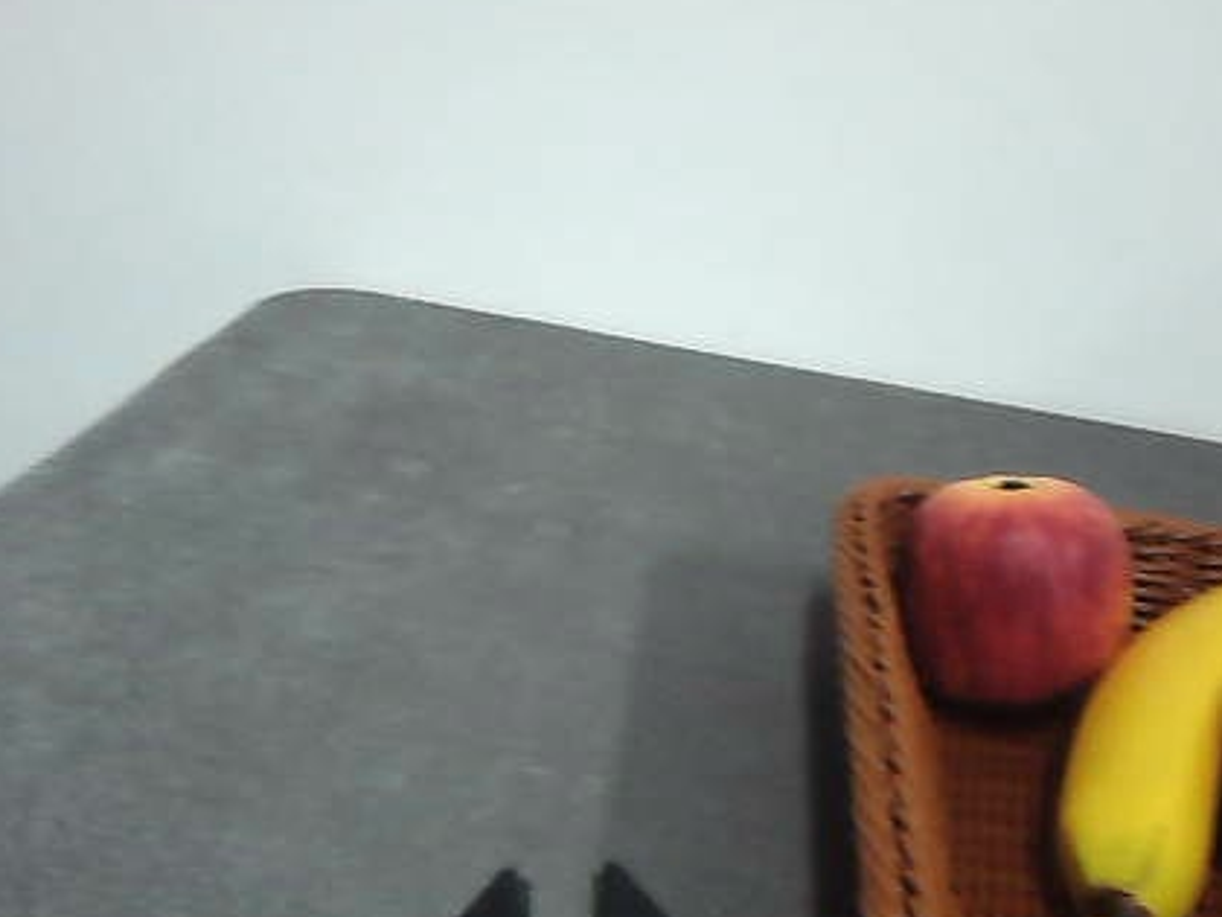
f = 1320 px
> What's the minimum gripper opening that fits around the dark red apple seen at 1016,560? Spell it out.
Seven centimetres.
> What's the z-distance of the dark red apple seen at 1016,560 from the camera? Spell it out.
Forty centimetres.
